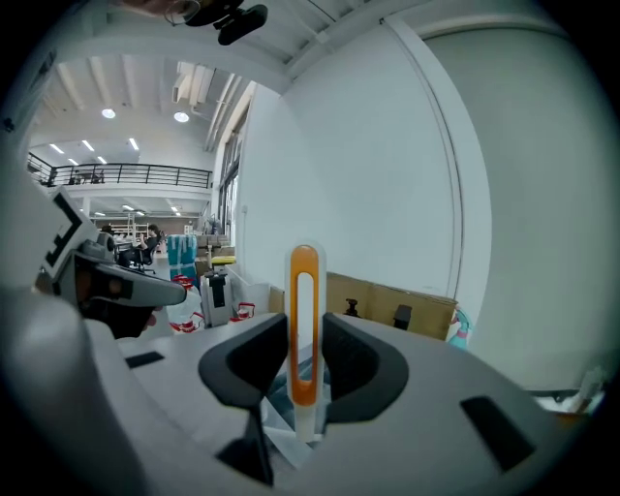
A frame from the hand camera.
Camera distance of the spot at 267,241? 1.197 m
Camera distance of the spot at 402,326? 0.354 m
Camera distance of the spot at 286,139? 1.007 m
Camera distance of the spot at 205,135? 3.881 m
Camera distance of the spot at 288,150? 0.982 m
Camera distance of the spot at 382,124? 0.491 m
